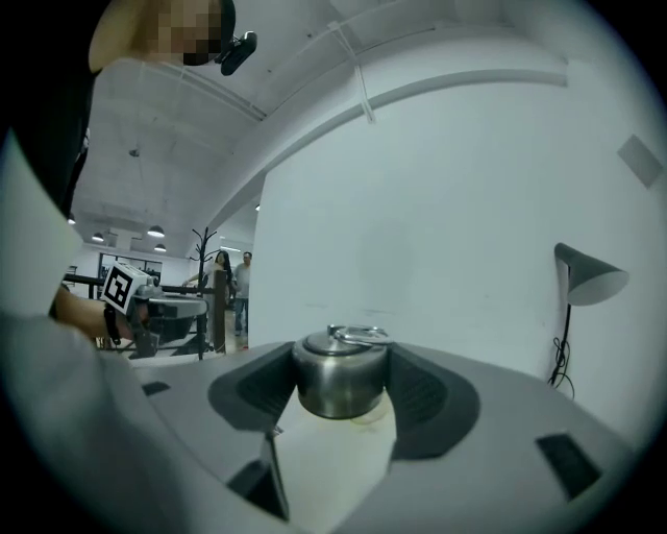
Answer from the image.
1. What margin of depth does point (278, 136) have over point (275, 243)? Report lengths in inches. Number only.
11.7
2. Do you have the lid in sight?
Yes
